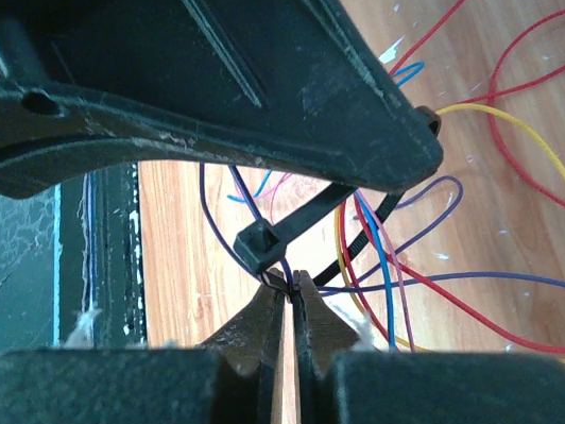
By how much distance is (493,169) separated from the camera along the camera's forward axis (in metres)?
0.20

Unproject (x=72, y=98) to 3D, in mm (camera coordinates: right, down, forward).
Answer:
(-41, -22, 83)

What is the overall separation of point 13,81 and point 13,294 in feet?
1.49

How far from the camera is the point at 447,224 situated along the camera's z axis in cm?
20.4

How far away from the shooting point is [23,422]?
3.1 centimetres

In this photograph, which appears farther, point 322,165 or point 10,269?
point 10,269

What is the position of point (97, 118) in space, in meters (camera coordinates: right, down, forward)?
(-0.039, -0.020, 0.088)

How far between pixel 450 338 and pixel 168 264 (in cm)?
20.8

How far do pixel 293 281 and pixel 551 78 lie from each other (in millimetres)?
158

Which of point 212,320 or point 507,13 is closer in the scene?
point 507,13

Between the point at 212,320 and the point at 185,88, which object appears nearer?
the point at 185,88

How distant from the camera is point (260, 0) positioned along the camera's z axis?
8.9cm

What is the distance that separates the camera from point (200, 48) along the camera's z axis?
0.09m

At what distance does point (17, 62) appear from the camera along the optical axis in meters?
0.09

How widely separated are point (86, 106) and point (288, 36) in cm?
4.4

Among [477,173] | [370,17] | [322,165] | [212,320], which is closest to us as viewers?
[322,165]

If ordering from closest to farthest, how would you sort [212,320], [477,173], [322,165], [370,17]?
[322,165] → [477,173] → [370,17] → [212,320]

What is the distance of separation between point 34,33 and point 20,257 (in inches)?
17.28

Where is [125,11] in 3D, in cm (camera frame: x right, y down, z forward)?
(-3.5, -4.5, 9.5)

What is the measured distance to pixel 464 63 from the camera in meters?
0.21

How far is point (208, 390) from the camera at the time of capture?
0.110ft

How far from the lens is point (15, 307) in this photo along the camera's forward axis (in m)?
0.44

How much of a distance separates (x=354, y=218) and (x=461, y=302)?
0.232 feet
